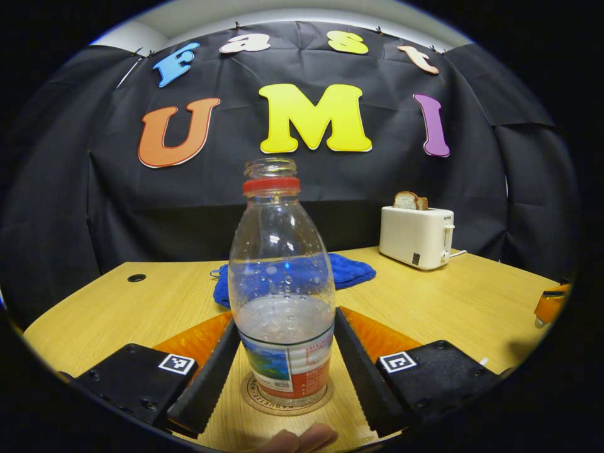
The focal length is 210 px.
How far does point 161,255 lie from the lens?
0.516m

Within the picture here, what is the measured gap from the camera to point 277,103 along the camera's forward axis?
505 mm

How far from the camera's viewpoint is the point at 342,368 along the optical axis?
16.3cm

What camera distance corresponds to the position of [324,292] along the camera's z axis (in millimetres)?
98

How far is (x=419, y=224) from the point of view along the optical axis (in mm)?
400

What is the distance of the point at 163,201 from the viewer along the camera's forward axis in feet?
1.582

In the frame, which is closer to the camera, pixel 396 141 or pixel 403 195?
pixel 403 195

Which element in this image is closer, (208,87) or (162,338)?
(162,338)

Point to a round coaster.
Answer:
(254, 397)

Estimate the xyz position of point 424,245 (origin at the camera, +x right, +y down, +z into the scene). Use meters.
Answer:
(0.274, 0.045, 0.389)

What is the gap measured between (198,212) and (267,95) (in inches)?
18.13

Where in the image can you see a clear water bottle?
[280,277]

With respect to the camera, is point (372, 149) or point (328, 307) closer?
point (328, 307)

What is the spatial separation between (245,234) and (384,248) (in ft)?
1.669

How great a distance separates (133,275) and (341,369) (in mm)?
525

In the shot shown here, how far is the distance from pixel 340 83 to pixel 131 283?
2.990 feet

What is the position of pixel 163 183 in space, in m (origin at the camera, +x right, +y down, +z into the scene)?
(-0.406, -0.149, 0.479)

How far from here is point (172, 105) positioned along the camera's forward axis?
466 millimetres

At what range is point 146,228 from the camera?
19.18 inches
